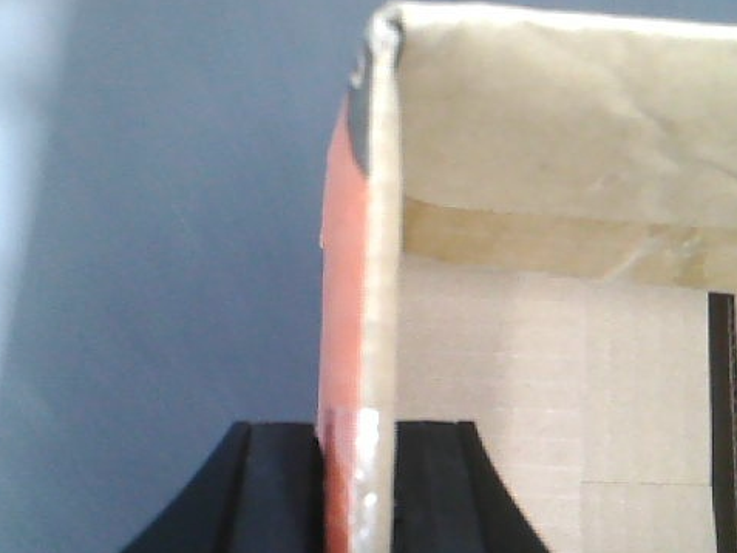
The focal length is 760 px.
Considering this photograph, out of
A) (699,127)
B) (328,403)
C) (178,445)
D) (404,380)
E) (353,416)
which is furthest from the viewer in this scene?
(178,445)

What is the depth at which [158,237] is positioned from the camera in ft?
1.339

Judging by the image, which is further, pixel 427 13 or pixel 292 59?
pixel 292 59

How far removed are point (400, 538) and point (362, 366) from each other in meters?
0.020

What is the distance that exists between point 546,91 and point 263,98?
1.054 ft

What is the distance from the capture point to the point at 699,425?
282 mm

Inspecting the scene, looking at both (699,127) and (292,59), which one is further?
(292,59)

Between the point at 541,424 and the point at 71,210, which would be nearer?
the point at 541,424

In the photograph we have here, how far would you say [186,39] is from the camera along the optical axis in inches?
17.74

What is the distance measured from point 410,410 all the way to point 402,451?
175 millimetres

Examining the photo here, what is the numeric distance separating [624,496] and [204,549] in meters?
0.231

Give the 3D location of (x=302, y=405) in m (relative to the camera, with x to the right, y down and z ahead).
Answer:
(-0.033, 0.063, 0.374)

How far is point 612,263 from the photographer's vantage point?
0.247 m

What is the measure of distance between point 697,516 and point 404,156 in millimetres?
194

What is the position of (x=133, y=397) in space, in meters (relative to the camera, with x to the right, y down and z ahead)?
(-0.118, 0.061, 0.380)

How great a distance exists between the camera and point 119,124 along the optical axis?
433mm

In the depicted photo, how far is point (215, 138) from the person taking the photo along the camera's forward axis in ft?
1.399

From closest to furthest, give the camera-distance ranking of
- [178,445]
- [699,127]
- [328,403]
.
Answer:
[328,403] < [699,127] < [178,445]

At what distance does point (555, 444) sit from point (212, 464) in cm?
20.3

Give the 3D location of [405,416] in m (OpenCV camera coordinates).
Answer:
(0.013, 0.048, 0.263)

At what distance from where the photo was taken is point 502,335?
27.4 centimetres

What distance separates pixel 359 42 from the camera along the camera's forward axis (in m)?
0.449

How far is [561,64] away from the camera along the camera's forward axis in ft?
0.428
